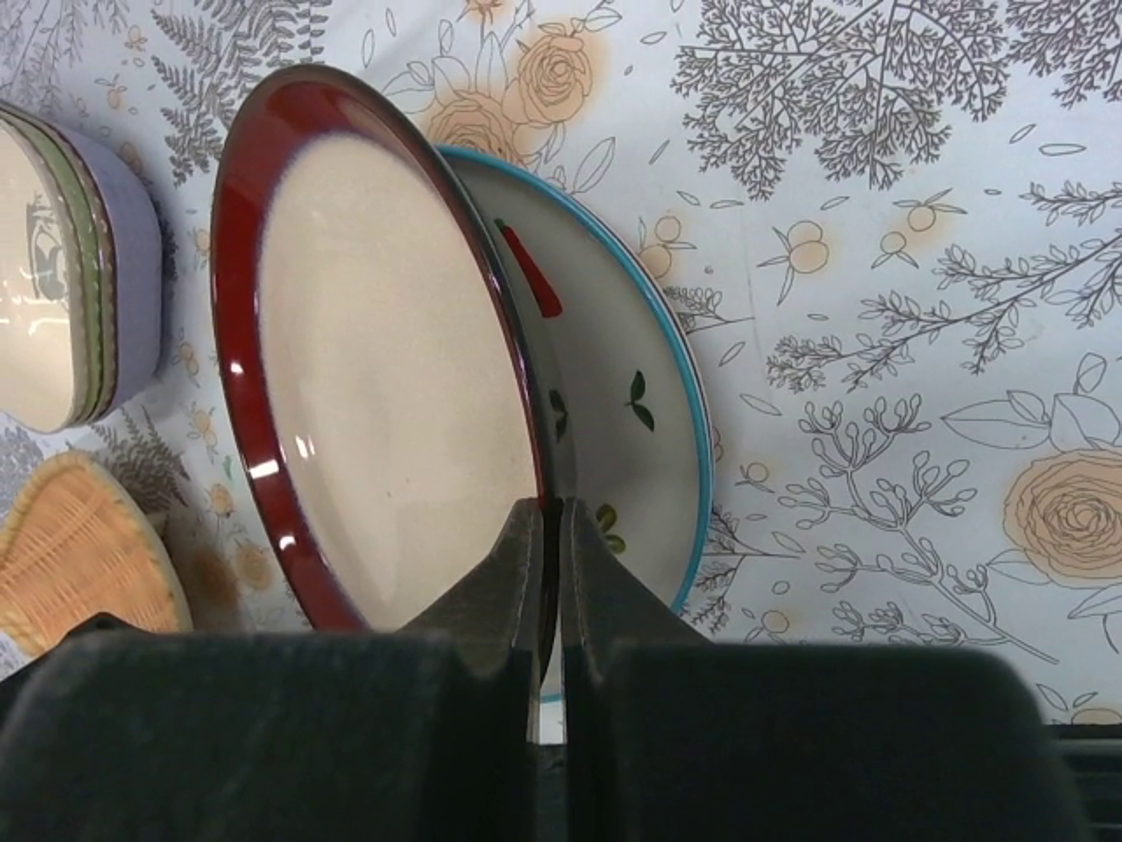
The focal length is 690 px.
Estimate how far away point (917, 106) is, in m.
0.178
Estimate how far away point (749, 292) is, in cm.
21.2
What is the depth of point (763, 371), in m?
0.216
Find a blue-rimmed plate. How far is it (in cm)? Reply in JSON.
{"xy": [628, 404], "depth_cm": 22.2}
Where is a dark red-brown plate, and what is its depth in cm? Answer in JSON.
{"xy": [305, 109], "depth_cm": 19.1}
